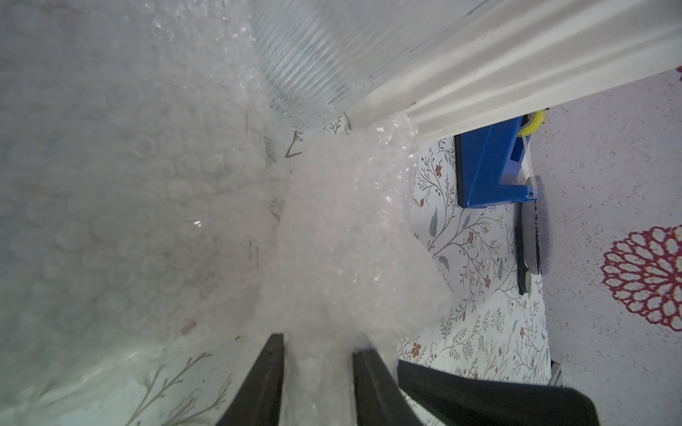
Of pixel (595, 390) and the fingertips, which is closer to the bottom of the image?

pixel (595, 390)

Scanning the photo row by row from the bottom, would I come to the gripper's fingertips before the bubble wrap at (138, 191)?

yes

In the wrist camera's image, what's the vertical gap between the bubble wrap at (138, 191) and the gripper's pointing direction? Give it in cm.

up 4.7cm

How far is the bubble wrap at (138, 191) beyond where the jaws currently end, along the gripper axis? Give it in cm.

3.8cm

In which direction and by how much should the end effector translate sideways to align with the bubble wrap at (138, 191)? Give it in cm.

left 8.5cm

